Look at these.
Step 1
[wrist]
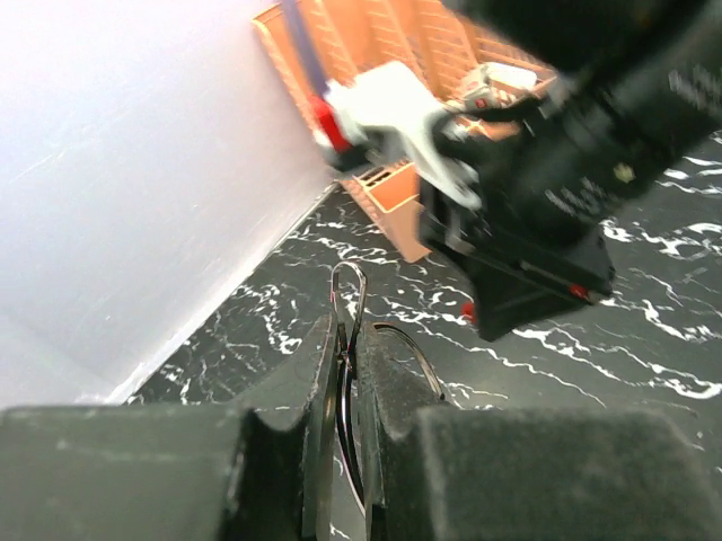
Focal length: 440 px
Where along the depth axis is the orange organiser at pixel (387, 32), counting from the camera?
It's 0.64 m away.
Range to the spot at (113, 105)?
It's roughly 0.54 m from the lens.
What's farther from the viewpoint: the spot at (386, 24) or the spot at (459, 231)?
Probably the spot at (386, 24).
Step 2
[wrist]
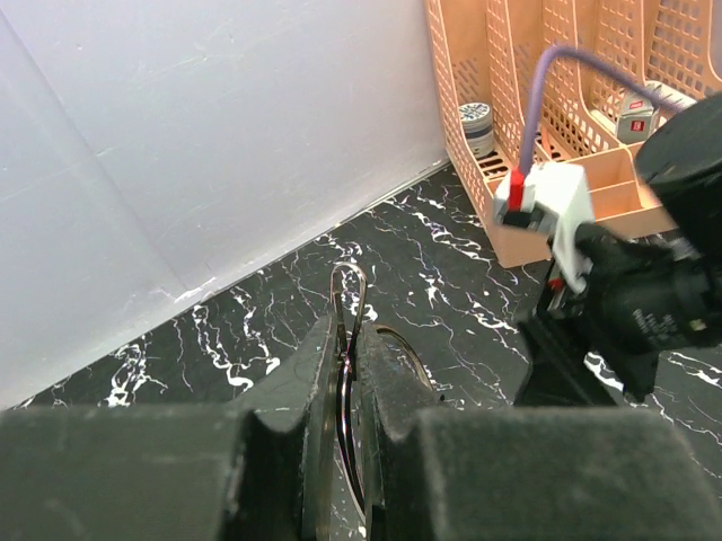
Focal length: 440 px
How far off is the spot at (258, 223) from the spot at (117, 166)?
About 0.20 m apart.
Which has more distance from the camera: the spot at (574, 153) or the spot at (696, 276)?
The spot at (574, 153) sits farther back.
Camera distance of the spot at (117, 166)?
Close to 0.54 m.
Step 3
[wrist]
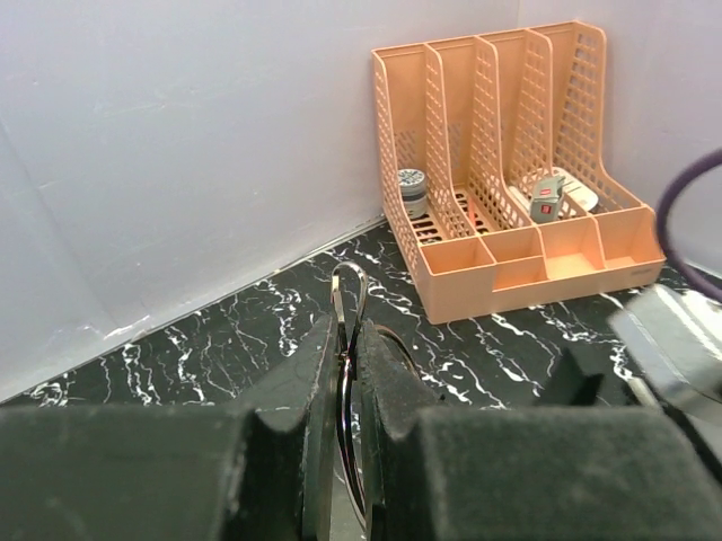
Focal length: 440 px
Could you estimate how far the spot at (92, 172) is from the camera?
The camera is 0.53 m from the spot at (92, 172).
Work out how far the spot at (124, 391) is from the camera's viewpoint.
Maybe 0.56 m.
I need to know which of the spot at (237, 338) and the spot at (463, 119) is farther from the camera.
My answer is the spot at (463, 119).
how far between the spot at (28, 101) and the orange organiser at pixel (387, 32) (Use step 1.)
Around 0.47 m, point to point.
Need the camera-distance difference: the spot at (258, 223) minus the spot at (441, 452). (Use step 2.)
Roughly 0.63 m.
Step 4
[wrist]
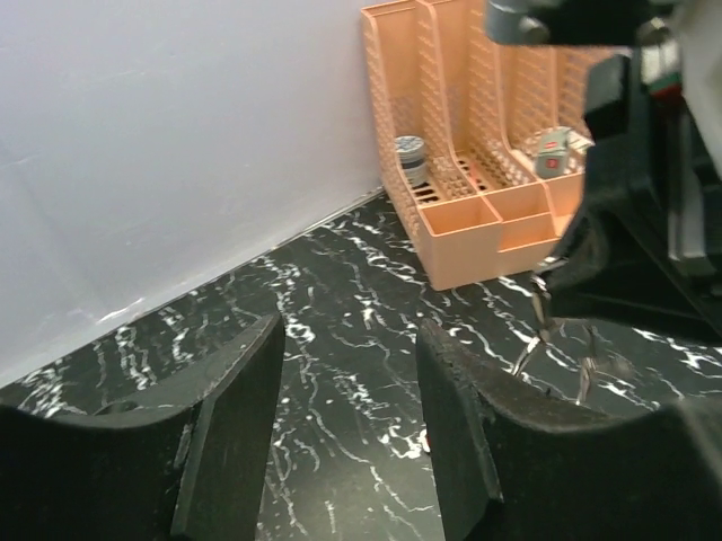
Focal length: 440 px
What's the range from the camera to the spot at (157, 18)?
0.50 m, roughly.
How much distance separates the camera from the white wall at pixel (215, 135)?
Maybe 0.59 m.
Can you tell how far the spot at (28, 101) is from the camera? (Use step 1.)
The depth is 0.49 m.
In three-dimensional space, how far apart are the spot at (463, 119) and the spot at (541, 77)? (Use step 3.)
Looks like 0.13 m.
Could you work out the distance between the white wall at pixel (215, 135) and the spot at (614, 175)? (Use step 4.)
Close to 0.57 m.
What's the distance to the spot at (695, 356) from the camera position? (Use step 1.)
Roughly 0.36 m from the viewpoint.
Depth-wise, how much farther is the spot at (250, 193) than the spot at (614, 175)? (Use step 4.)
The spot at (250, 193) sits 0.55 m further back.
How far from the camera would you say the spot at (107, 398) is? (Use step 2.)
About 0.56 m.
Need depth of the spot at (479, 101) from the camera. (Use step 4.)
Roughly 0.70 m.
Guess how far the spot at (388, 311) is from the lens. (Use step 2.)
Maybe 0.54 m.
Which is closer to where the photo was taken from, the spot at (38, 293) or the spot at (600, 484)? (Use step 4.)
It's the spot at (600, 484).
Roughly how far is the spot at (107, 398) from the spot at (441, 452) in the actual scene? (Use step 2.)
It comes to 0.63 m.
